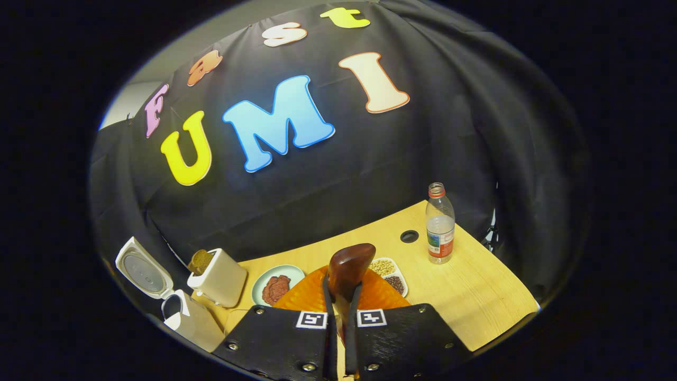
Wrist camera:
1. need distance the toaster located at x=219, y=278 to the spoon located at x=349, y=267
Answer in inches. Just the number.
21
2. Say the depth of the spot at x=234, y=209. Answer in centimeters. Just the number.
59
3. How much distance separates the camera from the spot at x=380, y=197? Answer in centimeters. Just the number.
62
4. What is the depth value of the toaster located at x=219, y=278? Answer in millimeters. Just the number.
368
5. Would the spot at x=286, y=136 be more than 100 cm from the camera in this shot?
No
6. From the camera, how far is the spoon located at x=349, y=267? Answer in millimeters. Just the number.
92
